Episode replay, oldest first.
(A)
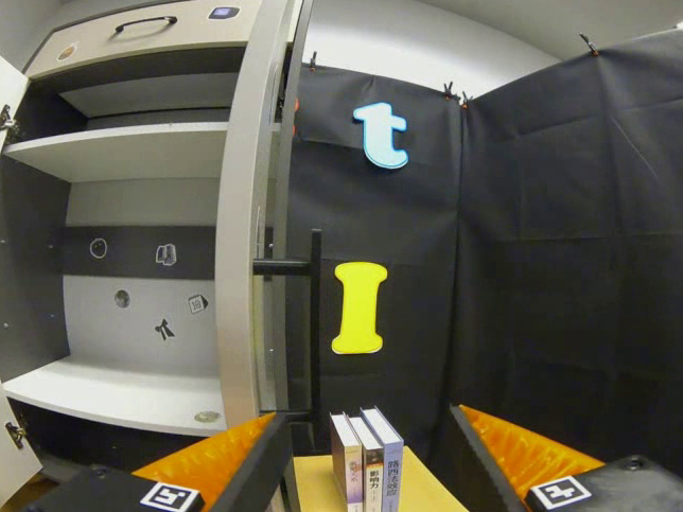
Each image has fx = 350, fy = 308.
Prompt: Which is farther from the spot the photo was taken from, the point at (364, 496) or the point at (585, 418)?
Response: The point at (585, 418).

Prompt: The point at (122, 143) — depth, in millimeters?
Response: 404 mm.

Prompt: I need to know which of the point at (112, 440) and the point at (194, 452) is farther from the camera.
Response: The point at (112, 440).

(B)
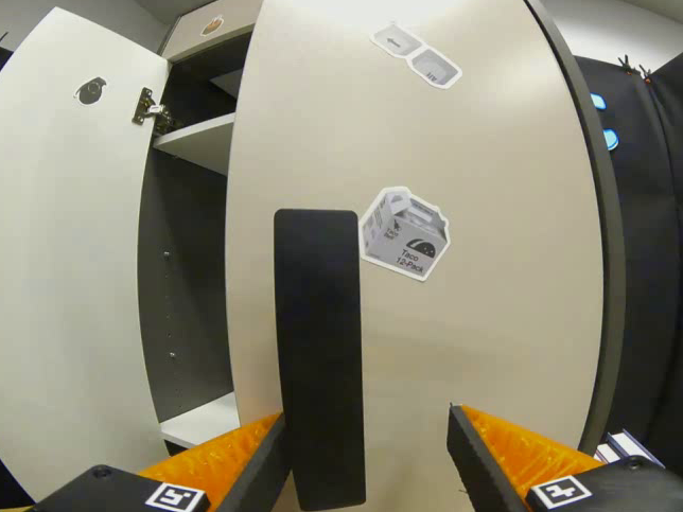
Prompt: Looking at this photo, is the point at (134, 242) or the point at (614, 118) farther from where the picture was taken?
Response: The point at (614, 118).

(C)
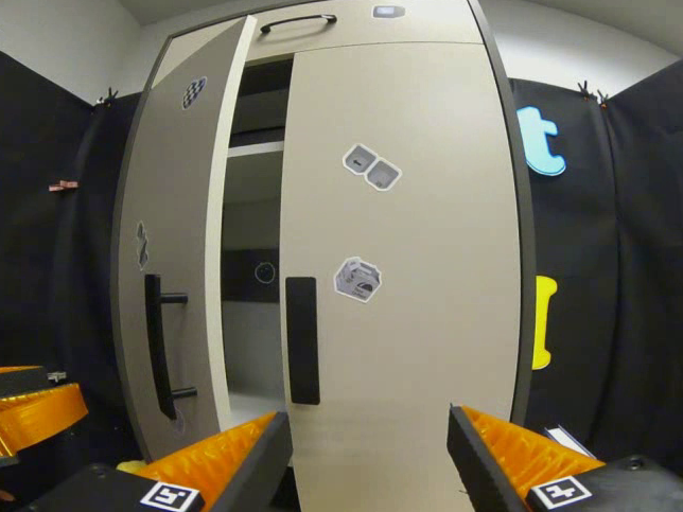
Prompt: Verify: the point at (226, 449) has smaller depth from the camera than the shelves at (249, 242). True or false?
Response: True.

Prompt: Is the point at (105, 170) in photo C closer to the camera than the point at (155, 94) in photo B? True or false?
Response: False.

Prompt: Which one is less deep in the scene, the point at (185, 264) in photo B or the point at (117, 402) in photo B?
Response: The point at (117, 402) in photo B.

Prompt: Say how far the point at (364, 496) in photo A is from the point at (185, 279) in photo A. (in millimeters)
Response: 583 mm.

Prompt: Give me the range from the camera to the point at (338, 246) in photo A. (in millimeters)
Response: 1026 mm.

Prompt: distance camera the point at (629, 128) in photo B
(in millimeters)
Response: 666 mm.

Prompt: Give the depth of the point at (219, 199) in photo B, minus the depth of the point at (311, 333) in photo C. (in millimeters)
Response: 251 mm.

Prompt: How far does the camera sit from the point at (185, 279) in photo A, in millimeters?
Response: 608 mm.

